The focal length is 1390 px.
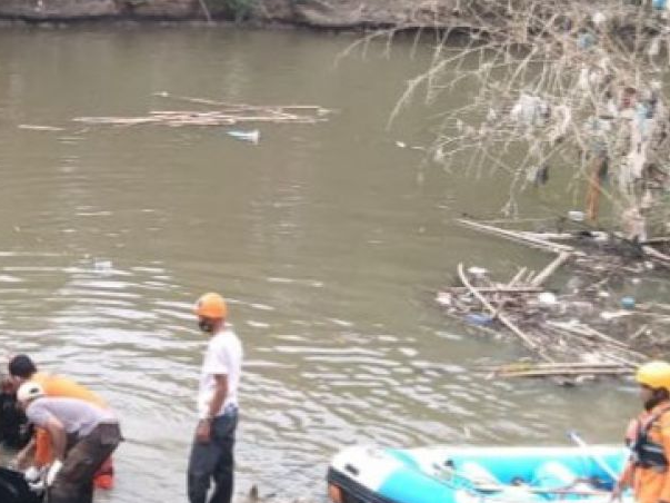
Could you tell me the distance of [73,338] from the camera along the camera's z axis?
1300 cm

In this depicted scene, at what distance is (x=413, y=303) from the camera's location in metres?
14.6

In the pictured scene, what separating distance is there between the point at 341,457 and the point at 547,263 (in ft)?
22.8

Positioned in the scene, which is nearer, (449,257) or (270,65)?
(449,257)

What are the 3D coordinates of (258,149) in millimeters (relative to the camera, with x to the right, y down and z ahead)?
(-1195, -1584, 21550)

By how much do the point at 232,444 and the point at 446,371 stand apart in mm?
3867

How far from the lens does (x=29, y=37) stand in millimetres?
34011

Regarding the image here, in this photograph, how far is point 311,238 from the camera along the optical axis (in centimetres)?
1685

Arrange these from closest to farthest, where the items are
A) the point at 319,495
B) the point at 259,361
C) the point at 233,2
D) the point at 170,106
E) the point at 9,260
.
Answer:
the point at 319,495
the point at 259,361
the point at 9,260
the point at 170,106
the point at 233,2

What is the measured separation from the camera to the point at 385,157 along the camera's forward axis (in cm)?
2172

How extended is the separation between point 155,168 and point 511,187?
16.7ft

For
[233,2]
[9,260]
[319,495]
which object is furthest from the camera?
[233,2]

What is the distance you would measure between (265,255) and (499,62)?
11.7 ft

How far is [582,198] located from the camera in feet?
62.3

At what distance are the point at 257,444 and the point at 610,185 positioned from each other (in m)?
7.54

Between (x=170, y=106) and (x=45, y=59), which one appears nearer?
(x=170, y=106)

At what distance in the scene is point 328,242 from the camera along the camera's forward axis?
55.1 ft

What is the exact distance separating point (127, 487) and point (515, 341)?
468cm

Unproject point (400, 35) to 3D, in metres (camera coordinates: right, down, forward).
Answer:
(1.88, -6.20, 39.65)

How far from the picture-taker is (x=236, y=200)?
18.4 metres

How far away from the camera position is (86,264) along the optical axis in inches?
604

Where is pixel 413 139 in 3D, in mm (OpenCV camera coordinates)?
(1323, -1876, 23298)

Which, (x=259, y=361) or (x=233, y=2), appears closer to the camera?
(x=259, y=361)
